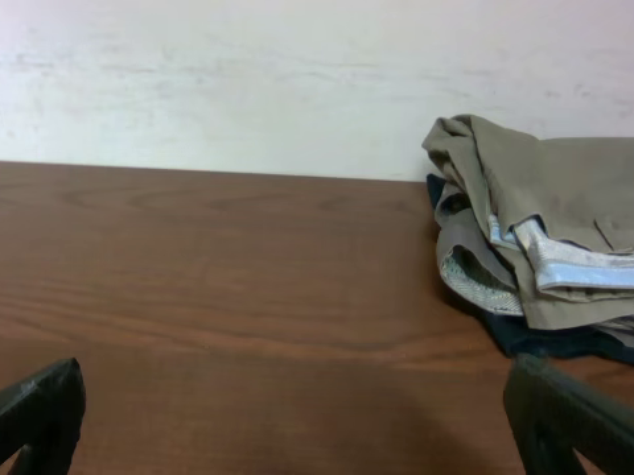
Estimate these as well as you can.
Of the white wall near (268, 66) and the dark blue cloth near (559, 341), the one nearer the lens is the dark blue cloth.
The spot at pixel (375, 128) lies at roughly 23.0 inches from the camera.
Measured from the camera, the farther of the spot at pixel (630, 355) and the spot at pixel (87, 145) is the spot at pixel (87, 145).
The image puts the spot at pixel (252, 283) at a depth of 15.9 inches.
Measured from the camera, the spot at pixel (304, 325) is 14.1 inches away.
